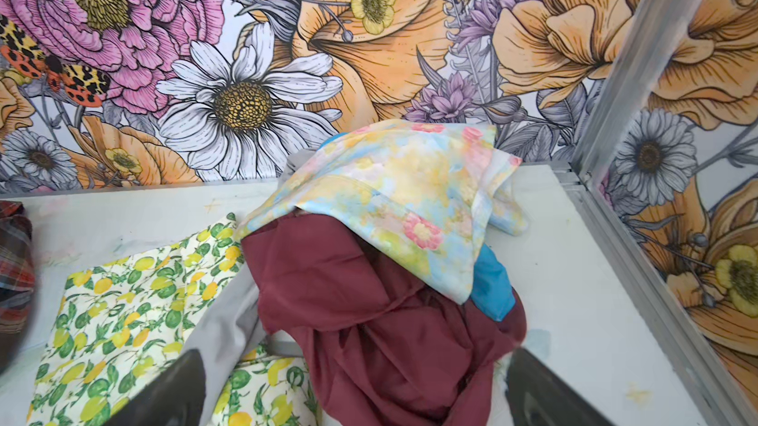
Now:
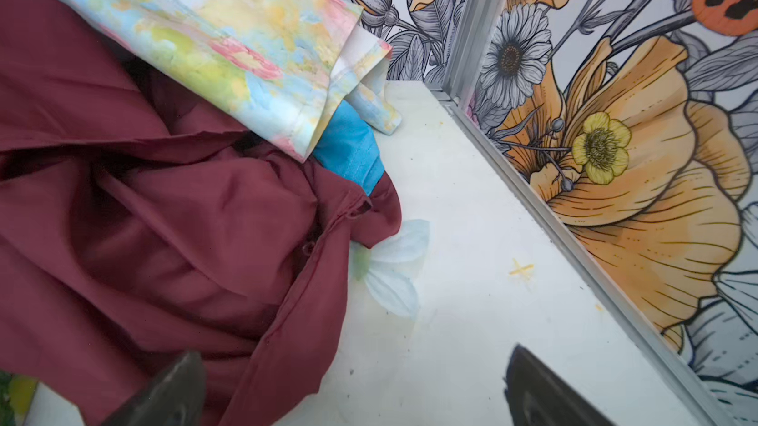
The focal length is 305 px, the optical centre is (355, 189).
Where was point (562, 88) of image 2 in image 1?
[706, 207]
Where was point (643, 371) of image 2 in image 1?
out of view
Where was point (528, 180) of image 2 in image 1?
[664, 279]
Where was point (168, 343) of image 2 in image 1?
[400, 421]
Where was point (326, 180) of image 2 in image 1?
[474, 317]
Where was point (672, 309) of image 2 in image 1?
out of view
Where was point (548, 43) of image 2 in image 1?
[693, 159]
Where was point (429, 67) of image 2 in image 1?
[558, 147]
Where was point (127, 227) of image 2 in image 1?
[377, 355]
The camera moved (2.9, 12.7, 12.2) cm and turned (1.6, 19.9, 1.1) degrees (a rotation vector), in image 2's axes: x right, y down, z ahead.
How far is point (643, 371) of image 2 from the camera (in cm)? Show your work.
Same point in image 1: out of view, so can't triangulate
Estimated depth ~ 19.0 cm
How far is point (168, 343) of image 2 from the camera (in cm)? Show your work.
Same point in image 1: (400, 421)
Lens distortion: small, but non-square pixels can throw off triangulation
Estimated depth ~ 12.0 cm
